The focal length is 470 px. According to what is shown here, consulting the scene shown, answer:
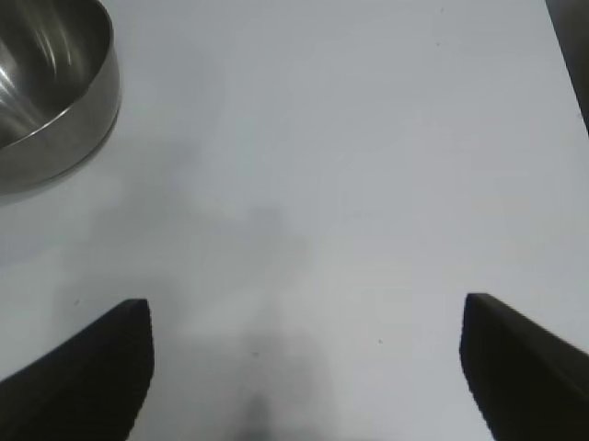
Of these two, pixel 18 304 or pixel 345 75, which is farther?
pixel 345 75

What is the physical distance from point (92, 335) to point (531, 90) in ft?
1.475

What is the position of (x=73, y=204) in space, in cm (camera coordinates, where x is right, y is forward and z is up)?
(-17.5, 37.2, 0.5)

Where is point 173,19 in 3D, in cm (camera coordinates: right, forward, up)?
(-13.0, 49.8, 20.0)

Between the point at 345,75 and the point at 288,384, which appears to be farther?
the point at 345,75

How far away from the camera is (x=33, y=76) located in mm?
415

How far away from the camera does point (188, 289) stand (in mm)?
333

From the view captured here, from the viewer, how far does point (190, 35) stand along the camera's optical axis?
0.483m

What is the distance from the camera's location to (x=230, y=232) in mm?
358

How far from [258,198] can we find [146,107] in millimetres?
145

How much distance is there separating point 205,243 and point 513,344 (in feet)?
0.919

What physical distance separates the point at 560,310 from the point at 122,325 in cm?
31.4

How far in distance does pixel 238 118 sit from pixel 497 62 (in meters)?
0.257

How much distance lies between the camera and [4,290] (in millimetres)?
332

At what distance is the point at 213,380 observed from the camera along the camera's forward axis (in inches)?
11.81

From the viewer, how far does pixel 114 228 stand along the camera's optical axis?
1.181ft

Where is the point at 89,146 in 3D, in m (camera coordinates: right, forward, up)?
(-0.161, 0.369, 0.050)

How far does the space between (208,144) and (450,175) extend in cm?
20.3

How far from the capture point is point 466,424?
287 mm

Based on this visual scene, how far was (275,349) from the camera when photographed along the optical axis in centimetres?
31.1
